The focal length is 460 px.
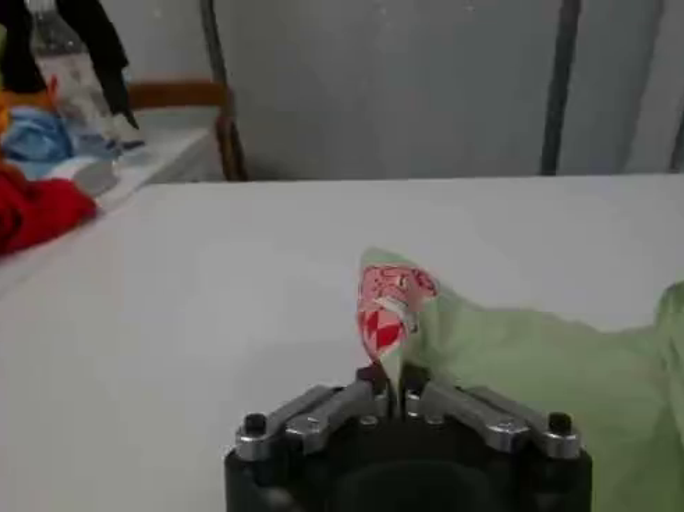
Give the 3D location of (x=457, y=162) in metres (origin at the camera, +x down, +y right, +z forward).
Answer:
(-0.372, 0.460, 1.808)

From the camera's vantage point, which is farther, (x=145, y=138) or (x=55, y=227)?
(x=145, y=138)

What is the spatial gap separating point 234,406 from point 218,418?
12mm

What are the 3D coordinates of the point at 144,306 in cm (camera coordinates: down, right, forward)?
(4.2, -16.2, 38.5)

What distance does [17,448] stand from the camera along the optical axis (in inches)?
10.74

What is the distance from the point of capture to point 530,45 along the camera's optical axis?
1.572 m

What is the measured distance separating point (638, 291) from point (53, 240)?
0.568 m

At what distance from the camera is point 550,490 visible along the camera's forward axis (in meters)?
0.121

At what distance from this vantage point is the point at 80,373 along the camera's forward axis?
323 mm

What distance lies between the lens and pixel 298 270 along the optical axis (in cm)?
41.4

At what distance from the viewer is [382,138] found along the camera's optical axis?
70.94 inches

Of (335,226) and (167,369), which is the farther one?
(335,226)

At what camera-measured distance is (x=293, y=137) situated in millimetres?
1856

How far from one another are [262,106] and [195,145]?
1.085m

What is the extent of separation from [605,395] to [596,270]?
162mm

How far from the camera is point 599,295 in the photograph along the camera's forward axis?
344mm

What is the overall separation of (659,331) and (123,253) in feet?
1.522

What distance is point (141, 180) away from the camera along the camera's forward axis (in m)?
0.656

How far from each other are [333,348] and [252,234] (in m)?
0.204

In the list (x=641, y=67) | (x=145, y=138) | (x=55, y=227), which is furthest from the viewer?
(x=641, y=67)

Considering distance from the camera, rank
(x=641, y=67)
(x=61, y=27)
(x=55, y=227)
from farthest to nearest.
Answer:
(x=641, y=67), (x=61, y=27), (x=55, y=227)

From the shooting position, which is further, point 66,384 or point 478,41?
point 478,41

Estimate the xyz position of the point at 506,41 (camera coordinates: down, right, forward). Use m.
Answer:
(-0.751, 0.575, 1.578)
